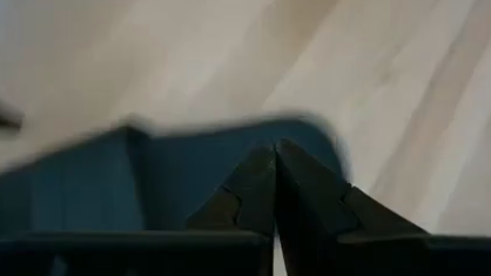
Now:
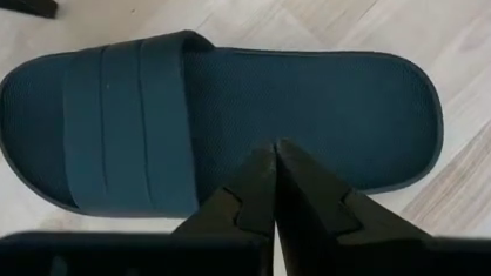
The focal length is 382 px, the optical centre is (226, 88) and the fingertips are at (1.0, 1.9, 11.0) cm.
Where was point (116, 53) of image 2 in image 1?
[71, 154]
